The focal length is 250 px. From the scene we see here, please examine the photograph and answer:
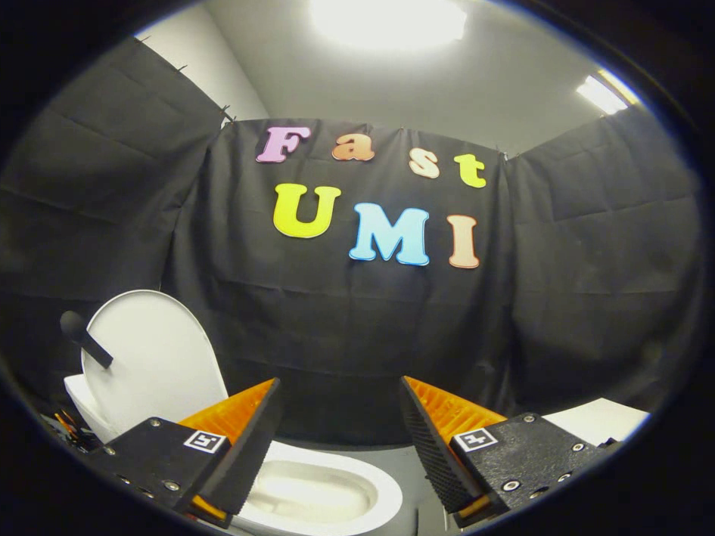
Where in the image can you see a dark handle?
(82, 337)

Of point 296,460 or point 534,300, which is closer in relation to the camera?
point 296,460

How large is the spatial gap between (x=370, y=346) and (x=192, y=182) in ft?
4.317

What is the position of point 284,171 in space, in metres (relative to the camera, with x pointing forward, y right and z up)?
(1.187, -0.379, 0.589)

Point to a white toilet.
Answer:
(324, 494)

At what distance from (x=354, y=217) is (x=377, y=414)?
1.088m

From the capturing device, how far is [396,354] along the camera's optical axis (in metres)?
1.028

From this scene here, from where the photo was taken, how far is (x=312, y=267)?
108.2 centimetres

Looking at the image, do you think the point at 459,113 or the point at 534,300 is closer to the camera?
the point at 534,300

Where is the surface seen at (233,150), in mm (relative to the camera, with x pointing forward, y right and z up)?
(1140, -696, 779)

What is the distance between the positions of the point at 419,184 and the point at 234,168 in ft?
3.284

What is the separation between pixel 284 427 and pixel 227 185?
1.425 m

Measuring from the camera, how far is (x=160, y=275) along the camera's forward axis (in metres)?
0.910

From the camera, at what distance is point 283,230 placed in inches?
43.70

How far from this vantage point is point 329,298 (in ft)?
3.460

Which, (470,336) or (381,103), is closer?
(470,336)

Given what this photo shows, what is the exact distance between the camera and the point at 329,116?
2111 millimetres

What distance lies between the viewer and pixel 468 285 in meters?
1.124

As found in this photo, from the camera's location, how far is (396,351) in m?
1.030
